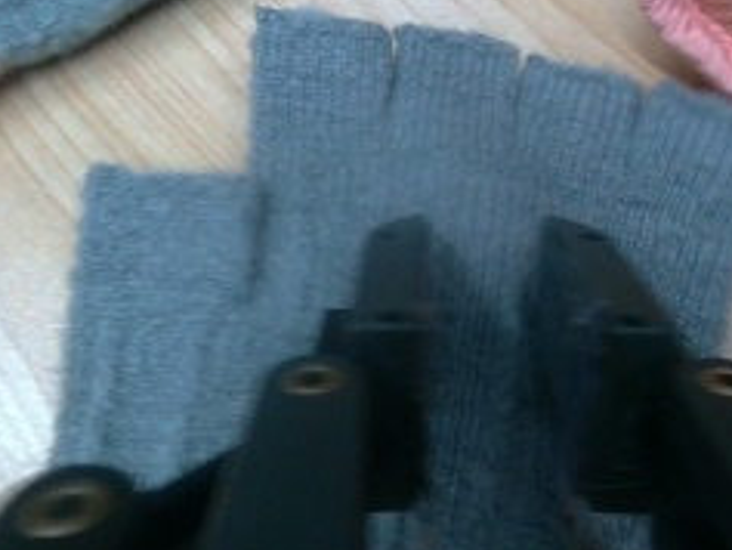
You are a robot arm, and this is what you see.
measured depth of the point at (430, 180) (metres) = 0.098
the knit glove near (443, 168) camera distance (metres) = 0.099
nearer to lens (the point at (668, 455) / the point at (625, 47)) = point at (668, 455)
